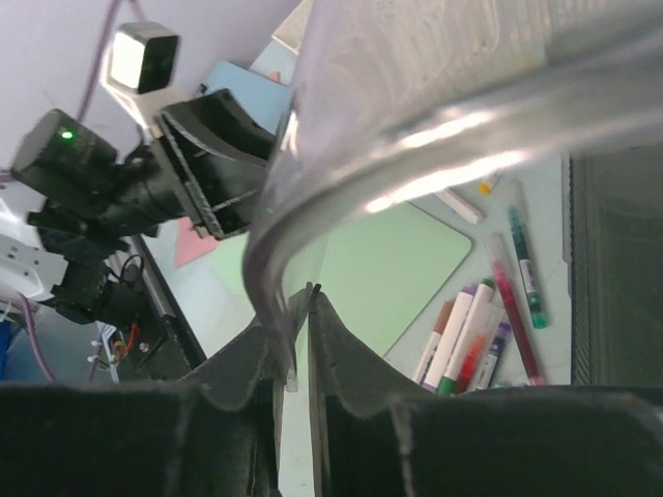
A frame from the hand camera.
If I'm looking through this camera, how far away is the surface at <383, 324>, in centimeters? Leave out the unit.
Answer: 44.4
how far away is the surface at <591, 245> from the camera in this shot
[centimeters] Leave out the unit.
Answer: 36.4
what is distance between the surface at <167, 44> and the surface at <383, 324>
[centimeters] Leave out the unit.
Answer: 30.7
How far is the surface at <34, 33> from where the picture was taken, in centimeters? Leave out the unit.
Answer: 67.3
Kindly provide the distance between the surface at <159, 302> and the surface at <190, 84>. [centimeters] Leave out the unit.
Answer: 44.7
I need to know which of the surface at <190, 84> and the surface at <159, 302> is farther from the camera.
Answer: surface at <190, 84>
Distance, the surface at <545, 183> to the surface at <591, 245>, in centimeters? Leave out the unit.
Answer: 7.8
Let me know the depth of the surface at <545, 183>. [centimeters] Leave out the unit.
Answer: 41.7
